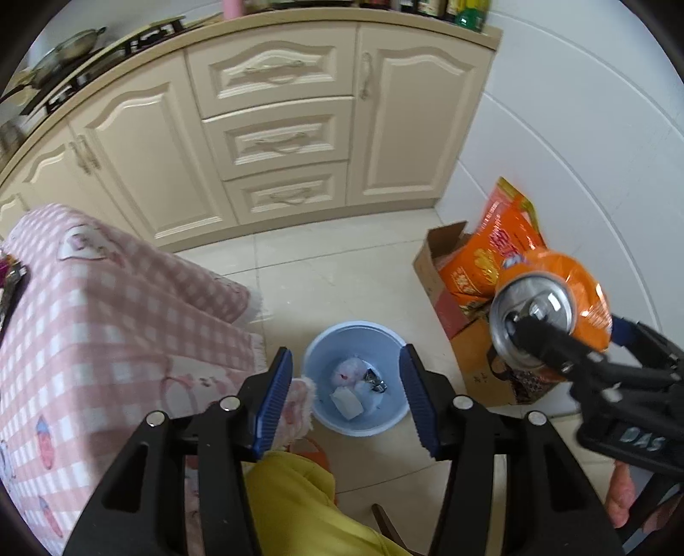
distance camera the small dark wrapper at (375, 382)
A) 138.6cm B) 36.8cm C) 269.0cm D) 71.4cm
D
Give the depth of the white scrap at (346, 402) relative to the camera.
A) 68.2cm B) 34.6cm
A
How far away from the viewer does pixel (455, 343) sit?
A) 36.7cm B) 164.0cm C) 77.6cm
C
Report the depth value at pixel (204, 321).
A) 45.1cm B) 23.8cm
B
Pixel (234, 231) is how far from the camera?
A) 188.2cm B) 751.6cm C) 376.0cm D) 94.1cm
D
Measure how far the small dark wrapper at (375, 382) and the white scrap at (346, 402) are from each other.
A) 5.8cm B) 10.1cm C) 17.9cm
B
